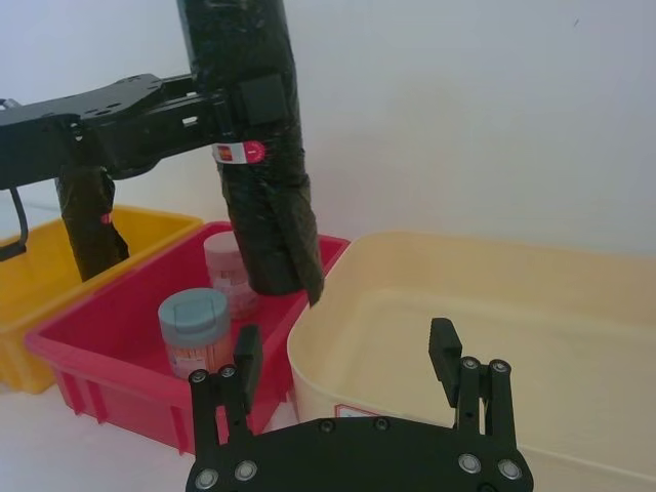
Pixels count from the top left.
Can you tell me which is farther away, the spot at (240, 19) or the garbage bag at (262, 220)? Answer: It's the garbage bag at (262, 220).
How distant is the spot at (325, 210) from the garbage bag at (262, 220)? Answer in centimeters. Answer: They're about 30.6 cm apart.
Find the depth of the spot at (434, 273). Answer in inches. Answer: About 17.1 in.
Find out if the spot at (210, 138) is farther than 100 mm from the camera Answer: Yes
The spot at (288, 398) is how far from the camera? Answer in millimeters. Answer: Maybe 319 mm.
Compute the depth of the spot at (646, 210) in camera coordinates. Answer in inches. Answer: It's about 14.6 in away.
